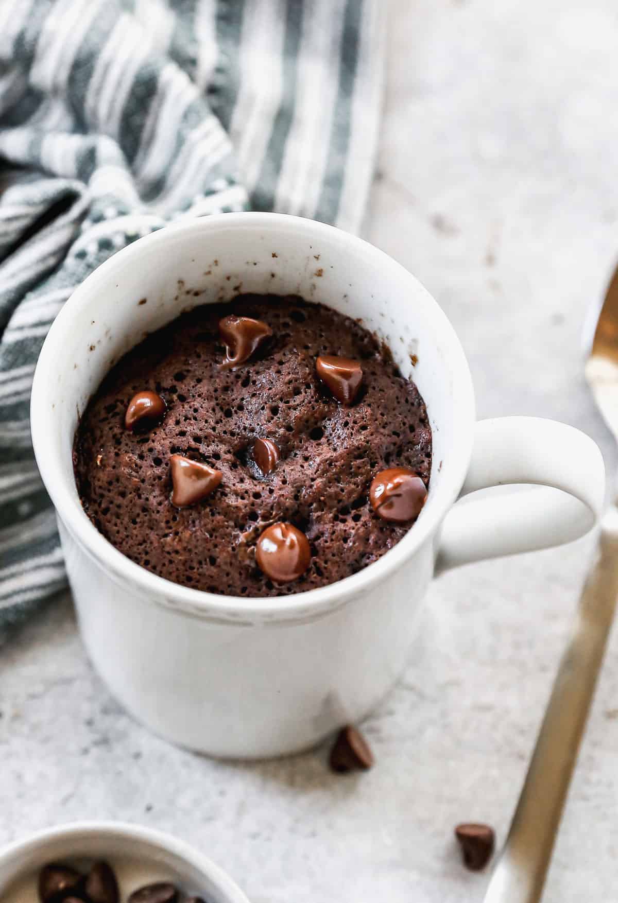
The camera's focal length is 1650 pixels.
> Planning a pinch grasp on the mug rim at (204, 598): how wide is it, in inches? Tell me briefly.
Approximately 3.2 in.
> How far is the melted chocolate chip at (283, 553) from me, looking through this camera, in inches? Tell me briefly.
Its depth is about 12.4 in.
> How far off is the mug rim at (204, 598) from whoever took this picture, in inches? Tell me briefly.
Close to 11.9 in.
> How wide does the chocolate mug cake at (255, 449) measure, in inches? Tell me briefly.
About 2.8 in across.
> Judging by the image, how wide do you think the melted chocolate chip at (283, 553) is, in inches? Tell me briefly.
Something like 0.4 in.
